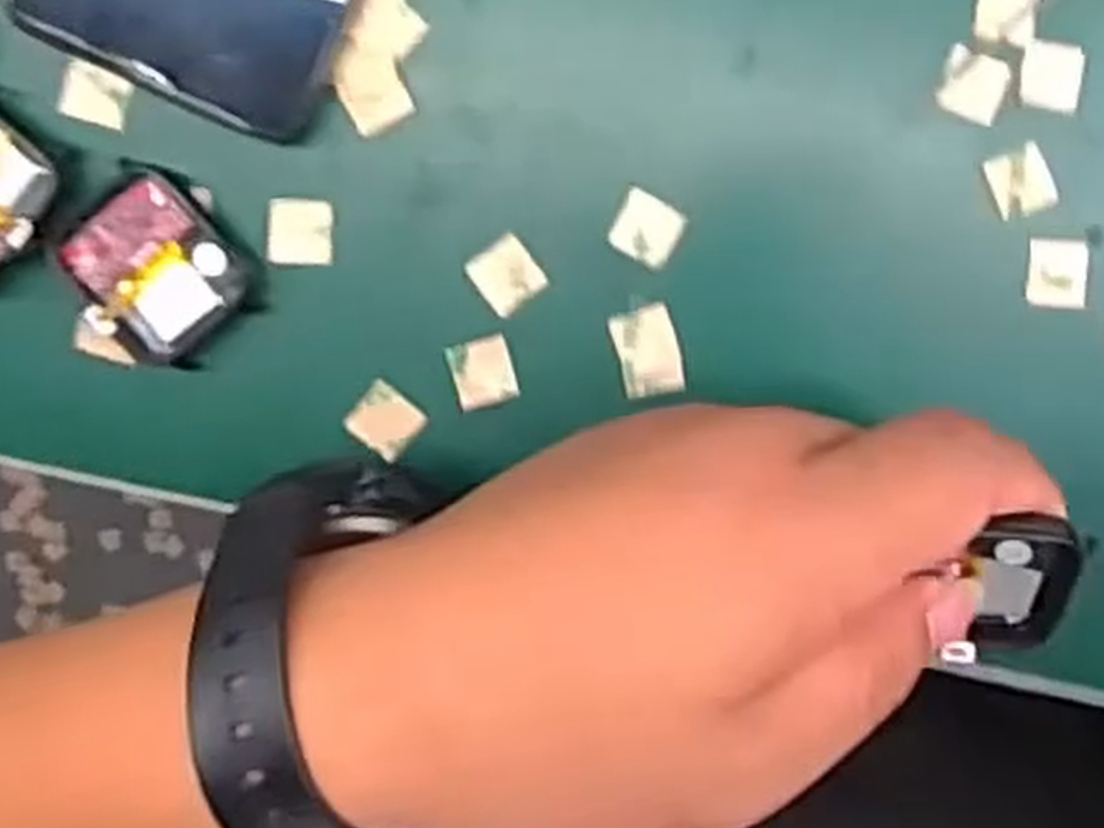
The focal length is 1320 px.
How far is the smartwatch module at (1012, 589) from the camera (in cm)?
27.6
